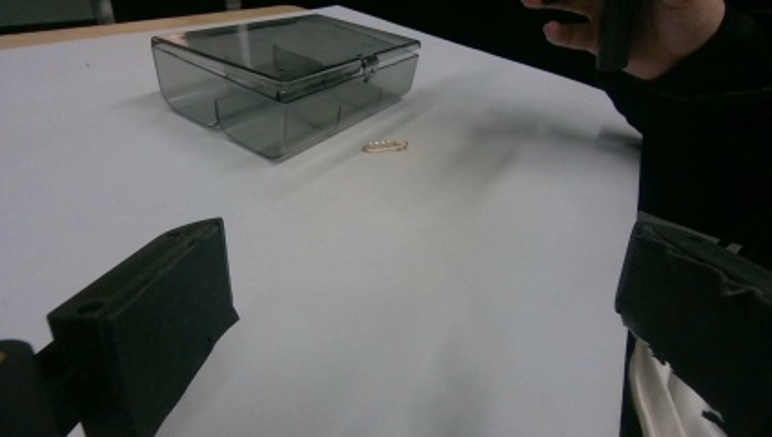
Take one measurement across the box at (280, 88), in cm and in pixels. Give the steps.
Real size ≈ 20.8 cm
Edges: (171, 104), (414, 70)
Size in the image = √((414 − 171)² + (104 − 70)²) = 245 px
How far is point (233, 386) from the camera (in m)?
0.145
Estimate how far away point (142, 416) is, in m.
0.061
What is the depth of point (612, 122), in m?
0.446
